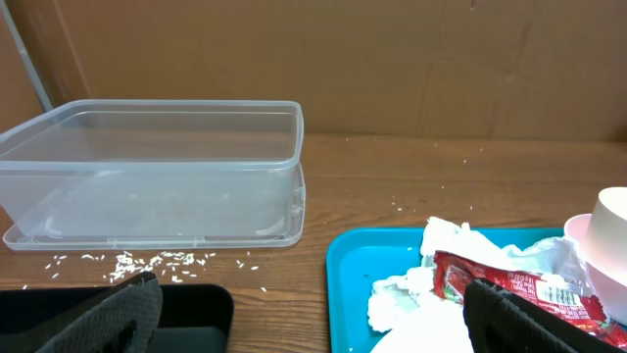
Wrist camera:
1. what's the in-plane offset to the red wrapper from the tool tip's line
I need it in m. Leave out the unit. Use signs: + is right and down.
+0.217, +0.139
2. How much more must the gripper move forward for its fingers to be level with the red wrapper (m)? Leave out the unit.
0.115
